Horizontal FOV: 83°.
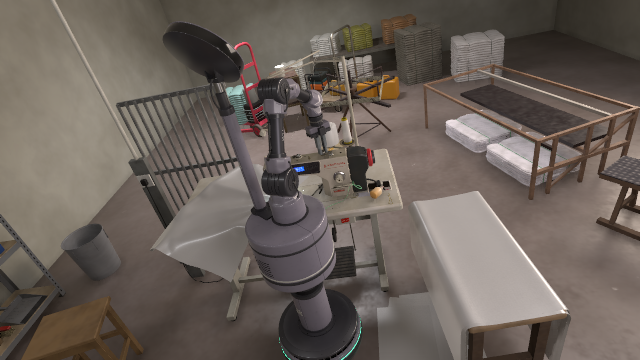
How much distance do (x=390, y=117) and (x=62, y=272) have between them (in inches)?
142.32

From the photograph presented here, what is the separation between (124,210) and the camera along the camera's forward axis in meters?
3.745

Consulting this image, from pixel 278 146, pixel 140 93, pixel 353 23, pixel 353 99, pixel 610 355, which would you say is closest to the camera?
pixel 278 146

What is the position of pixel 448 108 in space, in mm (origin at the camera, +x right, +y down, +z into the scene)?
(1500, -834, 4253)

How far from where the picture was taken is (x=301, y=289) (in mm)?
1487

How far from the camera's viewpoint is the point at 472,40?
4640 millimetres

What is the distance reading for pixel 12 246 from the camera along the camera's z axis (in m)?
2.473

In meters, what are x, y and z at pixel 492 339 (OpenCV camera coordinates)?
(0.880, 0.814, 1.859)

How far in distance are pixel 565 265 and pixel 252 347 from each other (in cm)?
189.0

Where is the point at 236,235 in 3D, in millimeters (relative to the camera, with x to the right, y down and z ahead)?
(-413, 274, 1801)

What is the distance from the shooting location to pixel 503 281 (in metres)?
1.505

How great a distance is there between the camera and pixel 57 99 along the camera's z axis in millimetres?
3525

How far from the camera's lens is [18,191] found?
298.4 centimetres

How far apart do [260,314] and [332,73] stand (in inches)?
194.49

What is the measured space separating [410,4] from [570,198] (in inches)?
171.52

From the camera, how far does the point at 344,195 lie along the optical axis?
1.856 metres

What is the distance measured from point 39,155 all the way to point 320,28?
4.393m

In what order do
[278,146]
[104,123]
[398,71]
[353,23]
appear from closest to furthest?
[278,146] < [104,123] < [398,71] < [353,23]

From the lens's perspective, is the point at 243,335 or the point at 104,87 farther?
the point at 104,87

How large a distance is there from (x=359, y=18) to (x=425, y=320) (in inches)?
204.33

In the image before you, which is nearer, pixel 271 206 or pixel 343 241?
pixel 271 206

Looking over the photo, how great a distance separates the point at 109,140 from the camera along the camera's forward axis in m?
4.167

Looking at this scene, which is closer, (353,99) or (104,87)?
(353,99)
